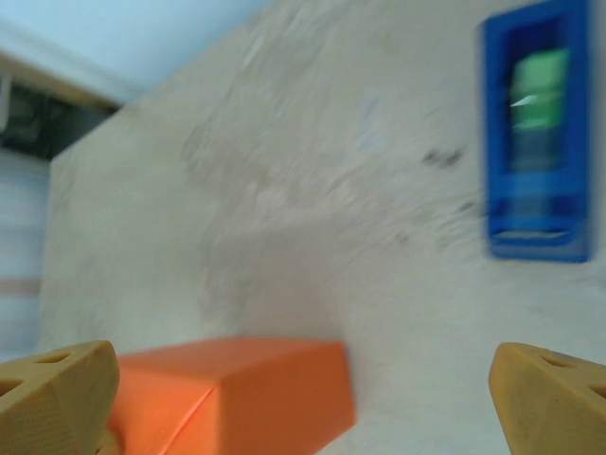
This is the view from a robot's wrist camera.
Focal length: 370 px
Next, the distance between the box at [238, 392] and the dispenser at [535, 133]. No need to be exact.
9 inches
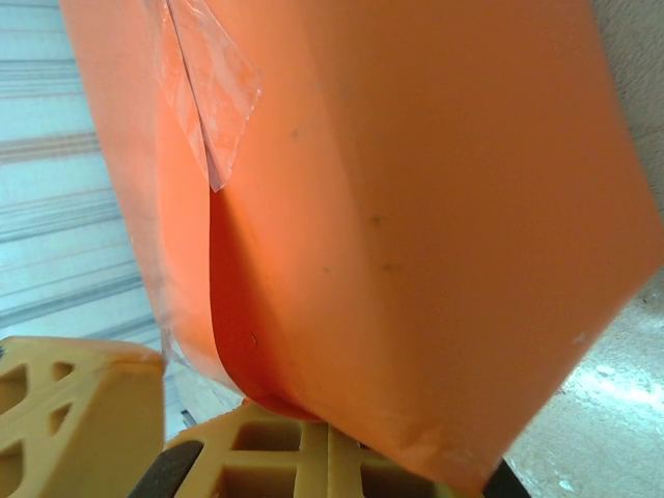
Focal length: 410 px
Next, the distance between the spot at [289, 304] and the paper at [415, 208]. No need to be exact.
1 inch
